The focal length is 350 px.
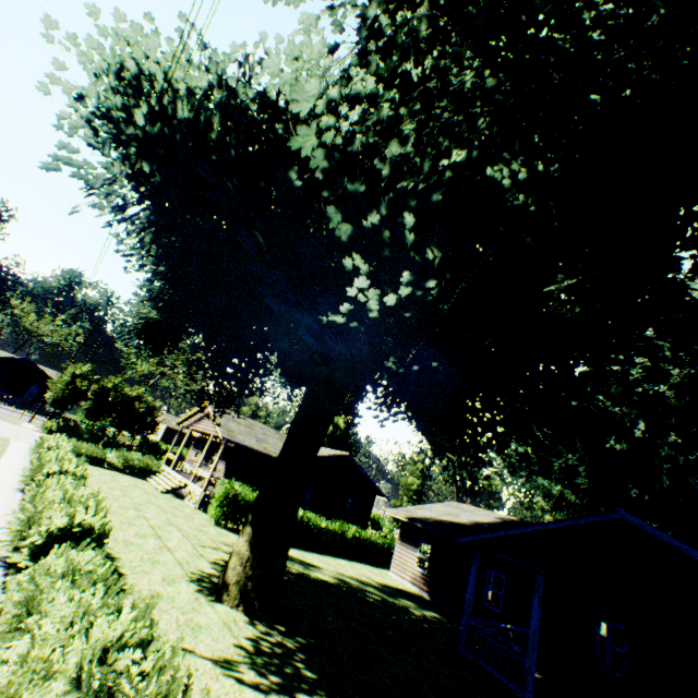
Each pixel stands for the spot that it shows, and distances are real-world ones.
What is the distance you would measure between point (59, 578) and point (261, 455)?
23303 mm

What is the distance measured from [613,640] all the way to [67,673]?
23.6 meters

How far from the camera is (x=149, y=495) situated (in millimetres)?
20750

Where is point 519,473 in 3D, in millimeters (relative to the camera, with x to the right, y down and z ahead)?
(15383, 11254, 31453)

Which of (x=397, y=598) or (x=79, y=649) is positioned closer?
(x=79, y=649)

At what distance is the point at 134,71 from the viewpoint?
23.1 feet

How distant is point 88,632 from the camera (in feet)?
14.7

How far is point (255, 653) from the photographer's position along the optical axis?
778 cm

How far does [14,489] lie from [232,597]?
31.8ft

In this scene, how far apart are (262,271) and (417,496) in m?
66.6

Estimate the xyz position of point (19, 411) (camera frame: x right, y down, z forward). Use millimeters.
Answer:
(-39349, 7479, 41625)

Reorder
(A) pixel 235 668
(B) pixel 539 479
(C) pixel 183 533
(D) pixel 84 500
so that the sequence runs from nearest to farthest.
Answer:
(A) pixel 235 668, (D) pixel 84 500, (C) pixel 183 533, (B) pixel 539 479

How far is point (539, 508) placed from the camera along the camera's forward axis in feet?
222

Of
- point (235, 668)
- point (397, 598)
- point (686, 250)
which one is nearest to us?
point (686, 250)

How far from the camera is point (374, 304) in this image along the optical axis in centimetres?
623

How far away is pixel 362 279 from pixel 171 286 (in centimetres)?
856

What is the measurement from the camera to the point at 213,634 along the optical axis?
7961 millimetres

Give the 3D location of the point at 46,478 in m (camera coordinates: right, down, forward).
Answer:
(-11.38, 4.86, 13.12)

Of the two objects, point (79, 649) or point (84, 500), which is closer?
point (79, 649)

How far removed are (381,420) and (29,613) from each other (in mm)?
6922

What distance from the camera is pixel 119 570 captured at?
945 cm

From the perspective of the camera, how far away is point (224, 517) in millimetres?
20141
